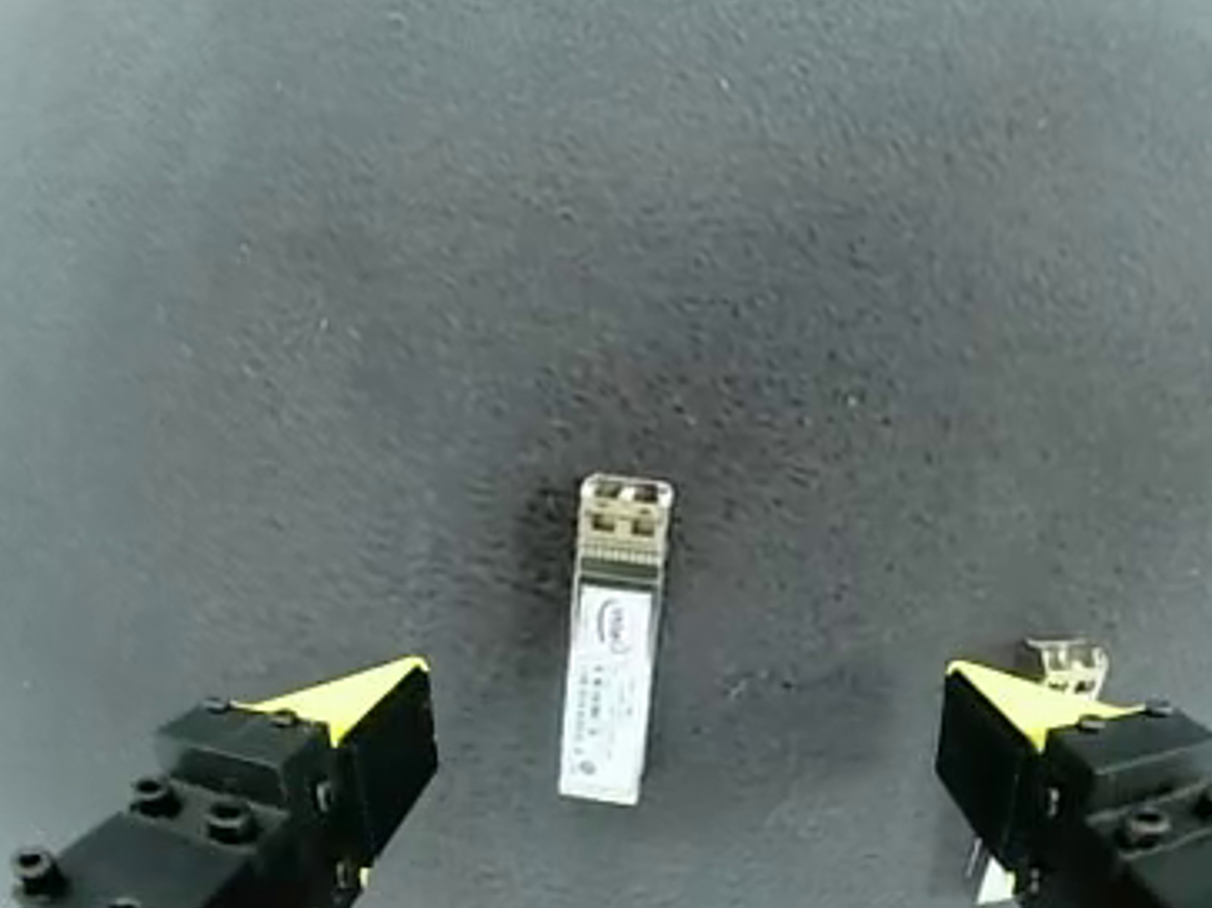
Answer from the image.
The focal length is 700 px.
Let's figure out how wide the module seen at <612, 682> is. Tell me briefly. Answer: Just about 1.4 centimetres.
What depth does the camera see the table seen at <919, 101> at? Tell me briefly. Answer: 11.9 centimetres or so.
